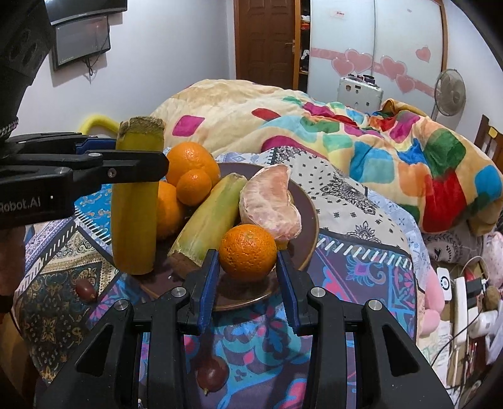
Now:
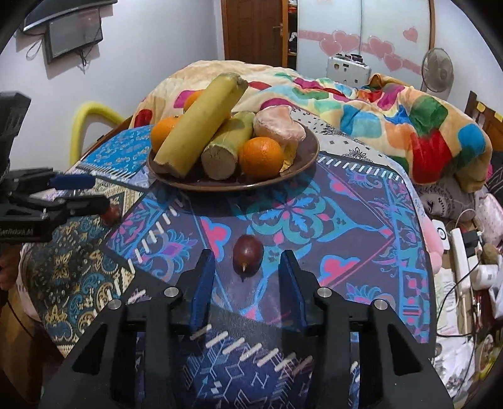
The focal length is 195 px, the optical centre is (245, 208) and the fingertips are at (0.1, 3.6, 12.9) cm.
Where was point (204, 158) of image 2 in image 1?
[170, 260]
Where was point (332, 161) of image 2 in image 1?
[332, 244]
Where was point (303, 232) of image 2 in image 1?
[277, 353]
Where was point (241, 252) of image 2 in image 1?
[205, 375]
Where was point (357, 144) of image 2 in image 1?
[366, 216]
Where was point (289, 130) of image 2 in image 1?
[281, 224]
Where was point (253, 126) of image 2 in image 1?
[239, 209]
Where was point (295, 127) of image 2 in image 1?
[289, 216]
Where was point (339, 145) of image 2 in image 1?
[345, 219]
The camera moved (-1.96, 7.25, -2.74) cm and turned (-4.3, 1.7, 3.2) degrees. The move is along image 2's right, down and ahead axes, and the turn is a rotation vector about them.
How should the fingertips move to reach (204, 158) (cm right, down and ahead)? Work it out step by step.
Same point in image 1: (170, 260)
Lens distortion: small
Corrected for the turn = (170, 260) rotated by (4.3, -1.7, -3.2) degrees = (167, 249)
Disparity in y = 249 − 158 = 91 px
Pixels from centre = 249 − 208 = 41 px
Depth = (focal length × move down − pixels from centre × move ahead) / disparity = (195 × 7.25 − 41 × (-2.74)) / 91 = (1413.75 − (-112.34)) / 91 = 1526.09 / 91 = 16.8 cm
Right of the camera ≈ -3.7 cm
Down from the camera ≈ -4.5 cm
Offset = (right, down, depth) − fingertips = (-3.7, -4.5, 16.8) − (0.1, 3.6, 12.9) = (-3.8, -8.1, 3.9) cm
Would closing now pinch that exact spot? no
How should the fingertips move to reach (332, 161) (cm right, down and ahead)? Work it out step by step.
Same point in image 1: (332, 244)
Lens distortion: too large to triangulate
Depth by eye ≈ 20.5 cm
Right of the camera ≈ 10.0 cm
Down from the camera ≈ -5.4 cm
Offset = (right, down, depth) − fingertips = (10.0, -5.4, 20.5) − (0.1, 3.6, 12.9) = (9.9, -9.0, 7.6) cm
Would closing now pinch that exact spot? no
